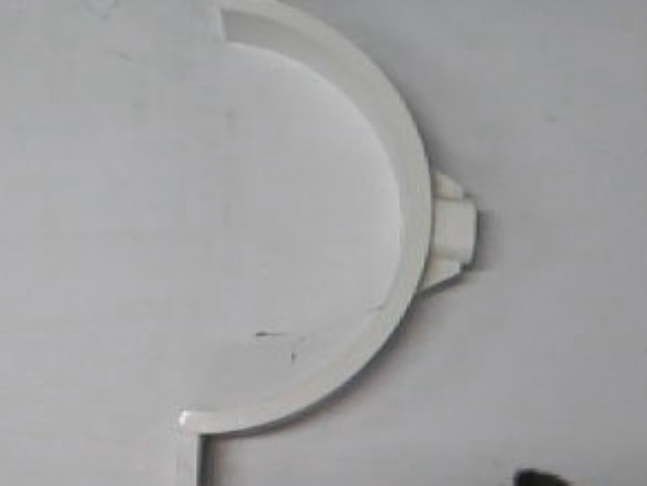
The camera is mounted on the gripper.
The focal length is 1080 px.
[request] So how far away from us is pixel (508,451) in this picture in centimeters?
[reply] 29.1 centimetres.
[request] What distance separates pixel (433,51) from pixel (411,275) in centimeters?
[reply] 7.0 centimetres.
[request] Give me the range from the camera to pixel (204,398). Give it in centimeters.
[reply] 29.1 centimetres.
